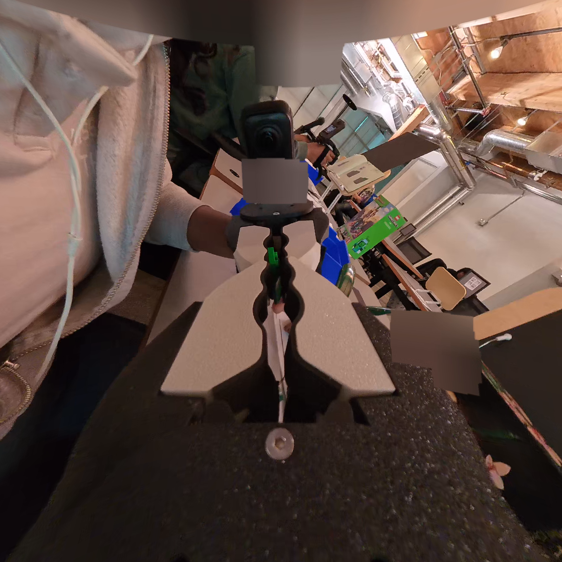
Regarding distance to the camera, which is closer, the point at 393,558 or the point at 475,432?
the point at 393,558

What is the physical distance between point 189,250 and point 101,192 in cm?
17.8

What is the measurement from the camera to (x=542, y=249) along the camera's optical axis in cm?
386.2

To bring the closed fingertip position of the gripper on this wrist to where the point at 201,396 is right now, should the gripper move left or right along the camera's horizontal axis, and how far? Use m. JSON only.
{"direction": "left", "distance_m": 0.019}

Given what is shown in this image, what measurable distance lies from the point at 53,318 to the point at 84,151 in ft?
0.45

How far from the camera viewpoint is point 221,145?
80.5 centimetres

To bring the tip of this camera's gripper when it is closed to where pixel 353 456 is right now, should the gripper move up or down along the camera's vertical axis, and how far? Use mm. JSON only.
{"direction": "down", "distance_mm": 46}

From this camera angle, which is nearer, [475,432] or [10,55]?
[10,55]

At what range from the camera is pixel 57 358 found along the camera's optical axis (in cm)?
28.8

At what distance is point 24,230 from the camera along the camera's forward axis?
136 millimetres

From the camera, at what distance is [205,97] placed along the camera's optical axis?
0.76 meters

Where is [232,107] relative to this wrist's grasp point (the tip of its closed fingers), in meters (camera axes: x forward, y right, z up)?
(0.639, -0.158, 0.564)

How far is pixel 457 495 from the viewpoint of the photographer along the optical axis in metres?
0.04

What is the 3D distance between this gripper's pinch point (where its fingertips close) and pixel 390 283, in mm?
2458

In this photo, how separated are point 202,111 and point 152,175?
76.0 cm

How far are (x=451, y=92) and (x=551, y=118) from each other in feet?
5.02

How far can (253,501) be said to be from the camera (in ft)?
0.14

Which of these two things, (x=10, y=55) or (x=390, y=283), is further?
(x=390, y=283)

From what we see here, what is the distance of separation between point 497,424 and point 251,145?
0.42 m

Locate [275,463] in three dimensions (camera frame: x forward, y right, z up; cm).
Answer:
(4.7, -0.1, -3.6)

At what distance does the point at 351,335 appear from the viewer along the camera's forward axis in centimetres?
8.0

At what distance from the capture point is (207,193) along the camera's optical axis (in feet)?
1.79

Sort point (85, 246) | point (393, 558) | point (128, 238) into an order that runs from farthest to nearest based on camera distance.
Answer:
point (128, 238) > point (85, 246) > point (393, 558)

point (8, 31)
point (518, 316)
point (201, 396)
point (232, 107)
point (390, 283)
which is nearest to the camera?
point (201, 396)

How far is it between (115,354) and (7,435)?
0.14 metres

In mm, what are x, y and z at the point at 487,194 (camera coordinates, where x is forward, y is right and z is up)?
(4873, 4262, 1782)

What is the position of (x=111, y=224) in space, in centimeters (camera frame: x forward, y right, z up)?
(19.9, -14.2, 4.8)
